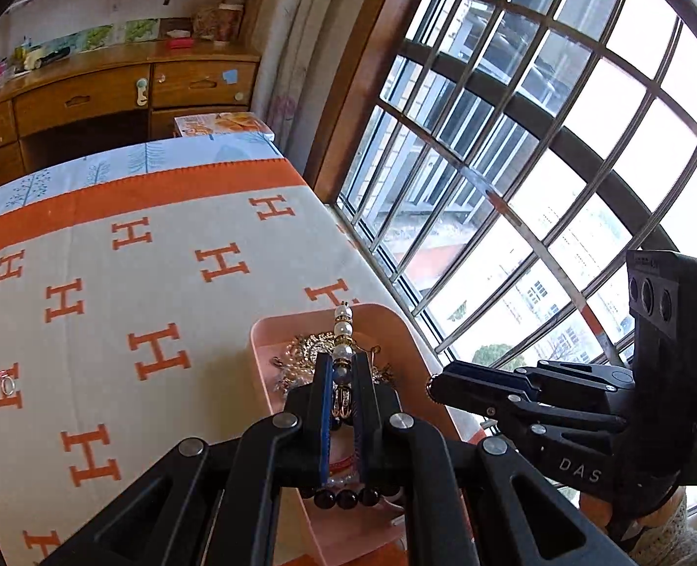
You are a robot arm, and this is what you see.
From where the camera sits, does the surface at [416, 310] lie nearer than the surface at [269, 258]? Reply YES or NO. NO.
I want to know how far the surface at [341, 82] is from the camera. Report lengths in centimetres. 69.1 cm.
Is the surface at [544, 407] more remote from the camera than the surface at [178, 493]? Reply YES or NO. YES.
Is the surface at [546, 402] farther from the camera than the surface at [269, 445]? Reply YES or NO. YES.
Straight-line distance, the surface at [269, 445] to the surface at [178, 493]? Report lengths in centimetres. 2.6 cm.
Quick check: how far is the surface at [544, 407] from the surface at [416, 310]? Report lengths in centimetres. 67.0 cm.
